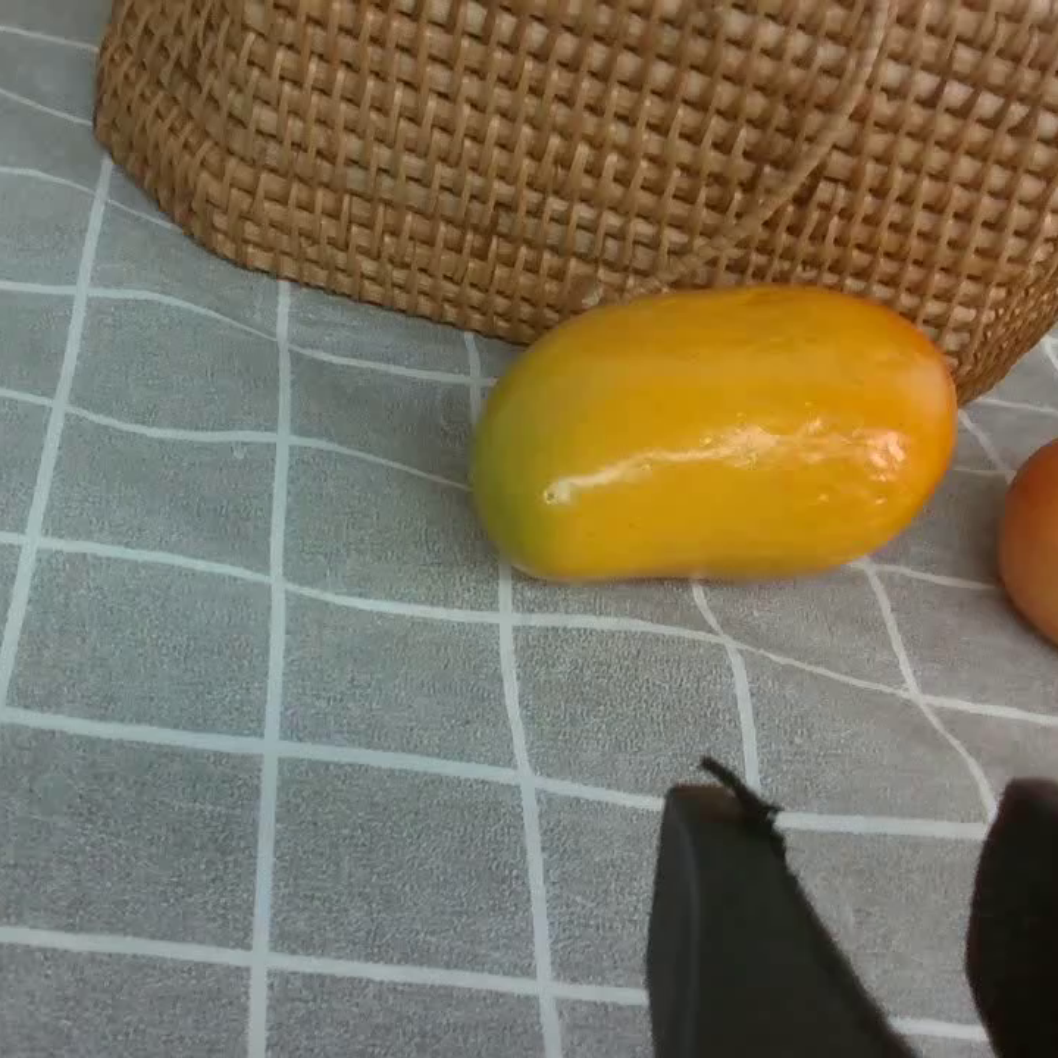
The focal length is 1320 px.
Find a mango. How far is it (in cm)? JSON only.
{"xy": [713, 432], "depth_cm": 25.4}
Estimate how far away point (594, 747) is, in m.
0.261
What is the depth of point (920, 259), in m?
0.303
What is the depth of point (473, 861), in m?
0.234
